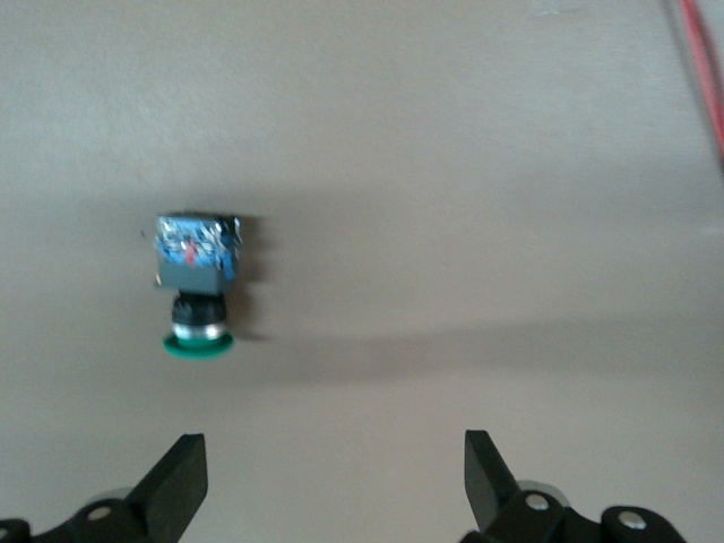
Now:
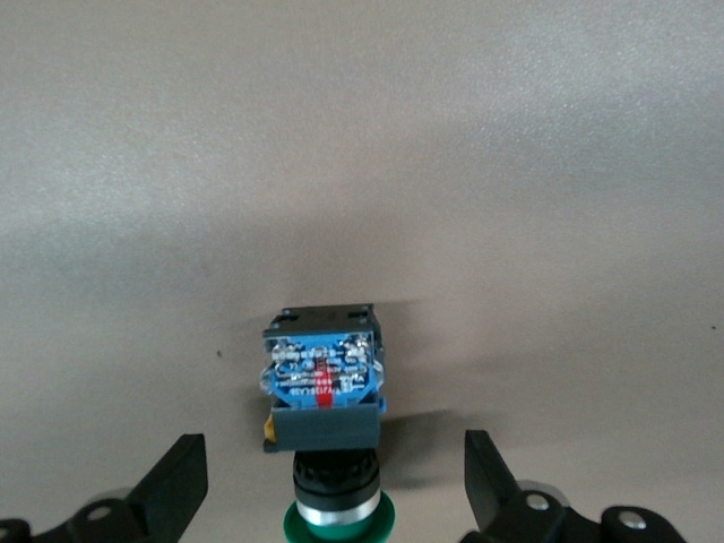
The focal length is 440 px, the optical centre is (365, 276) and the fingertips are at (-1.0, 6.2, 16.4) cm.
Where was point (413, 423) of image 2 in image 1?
[259, 299]
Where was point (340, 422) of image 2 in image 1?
[197, 276]
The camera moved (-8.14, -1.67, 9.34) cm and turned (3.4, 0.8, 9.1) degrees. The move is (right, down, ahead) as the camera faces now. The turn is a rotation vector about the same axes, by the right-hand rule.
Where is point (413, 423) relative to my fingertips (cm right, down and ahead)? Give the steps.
Match in image 1: (259, 299)
Lens distortion: small
Corrected for the turn = (259, 299) rotated by (-3.4, -0.8, -9.1) degrees = (259, 342)
Shift in x = 259 - 413 = -154 px
Pixels from centre = 259 - 365 = -106 px
Depth = (focal length * move right - pixels from centre * move ahead) / shift = (440 * (-8.14) - (-106) * 9.34) / (-154) = (-3581.6 - (-990.04)) / (-154) = -2591.56 / (-154) = 16.8 cm
Right of the camera = (x - centre x) * depth / focal length = (413 - 365) * 16.8 / 440 = 1.8 cm
Down from the camera = (y - centre y) * depth / focal length = (423 - 276) * 16.8 / 440 = 5.6 cm
Offset = (right, down, depth) - fingertips = (1.8, 5.6, 16.8) - (-1.0, 6.2, 16.4) = (2.8, -0.6, 0.4) cm
Between the fingers? maybe
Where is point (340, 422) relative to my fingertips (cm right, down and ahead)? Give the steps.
Match in image 1: (197, 276)
Lens distortion: small
Corrected for the turn = (197, 276) rotated by (-3.4, -0.8, -9.1) degrees = (194, 329)
Shift in x = 194 - 340 = -146 px
Pixels from centre = 194 - 365 = -171 px
Depth = (focal length * move right - pixels from centre * move ahead) / shift = (440 * (-8.14) - (-171) * 9.34) / (-146) = (-3581.6 - (-1597.14)) / (-146) = -1984.46 / (-146) = 13.6 cm
Right of the camera = (x - centre x) * depth / focal length = (340 - 365) * 13.6 / 440 = -0.8 cm
Down from the camera = (y - centre y) * depth / focal length = (422 - 276) * 13.6 / 440 = 4.5 cm
Offset = (right, down, depth) - fingertips = (-0.8, 4.5, 13.6) - (-1.0, 6.2, 16.4) = (0.2, -1.7, -2.8) cm
Between the fingers? no
